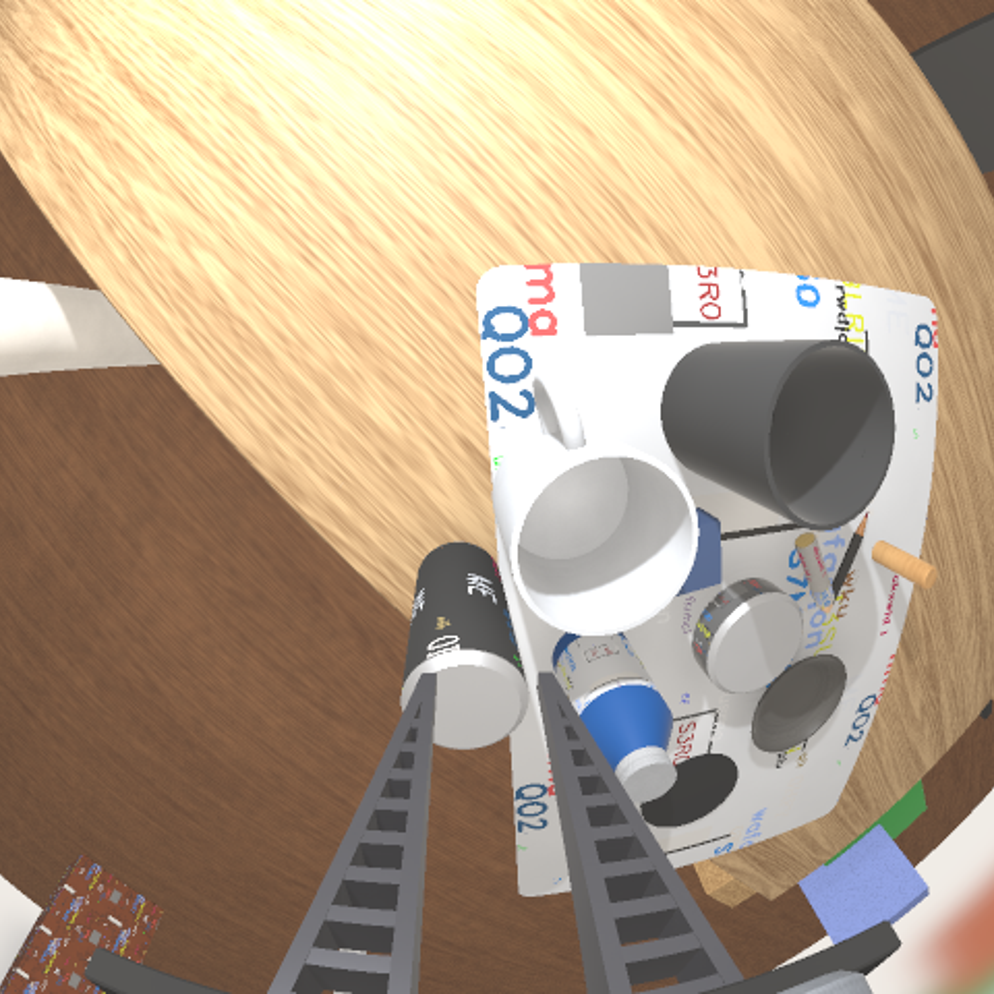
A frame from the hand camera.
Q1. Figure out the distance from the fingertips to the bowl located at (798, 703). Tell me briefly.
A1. Around 406mm, I'd say.

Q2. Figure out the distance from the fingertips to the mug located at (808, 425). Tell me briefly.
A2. Around 263mm, I'd say.

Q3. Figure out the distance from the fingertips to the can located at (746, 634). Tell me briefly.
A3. Around 266mm, I'd say.

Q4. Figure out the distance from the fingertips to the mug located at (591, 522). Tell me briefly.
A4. Around 205mm, I'd say.

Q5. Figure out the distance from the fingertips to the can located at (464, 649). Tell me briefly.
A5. Around 69mm, I'd say.

